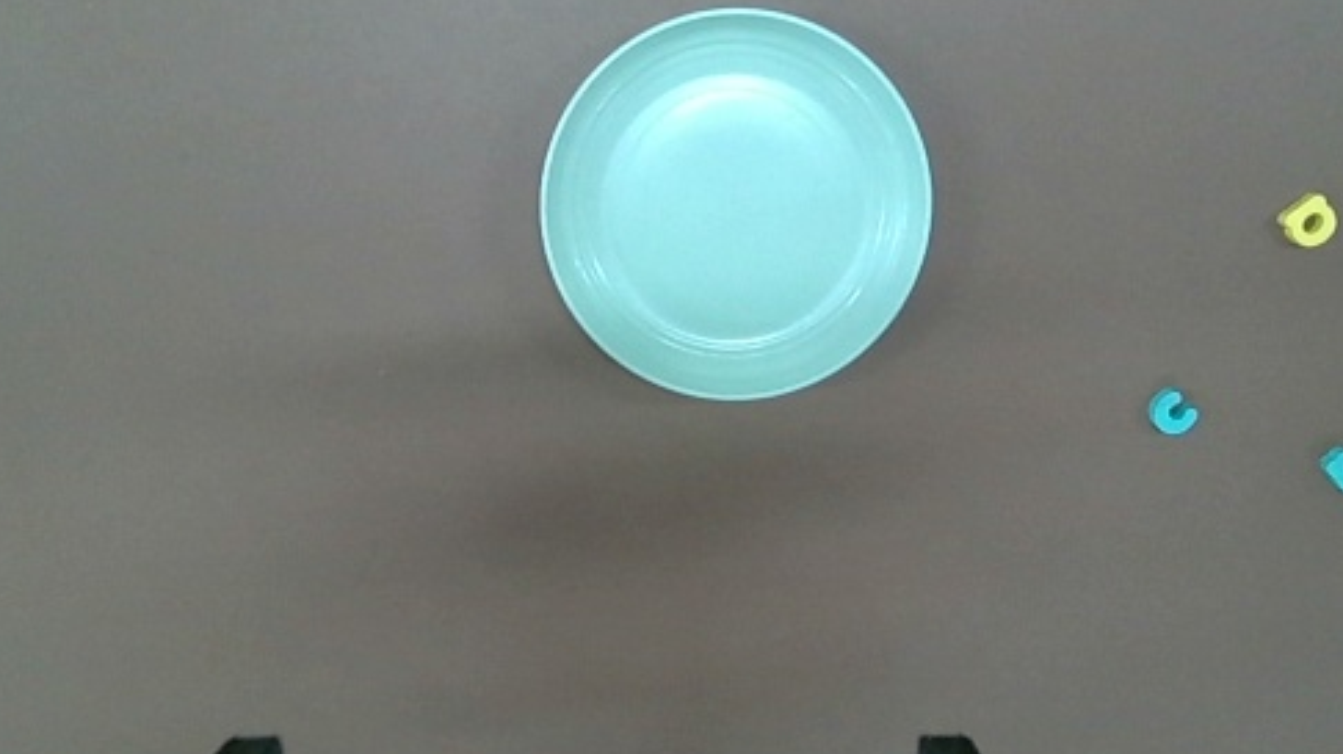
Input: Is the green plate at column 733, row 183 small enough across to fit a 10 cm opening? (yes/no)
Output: No
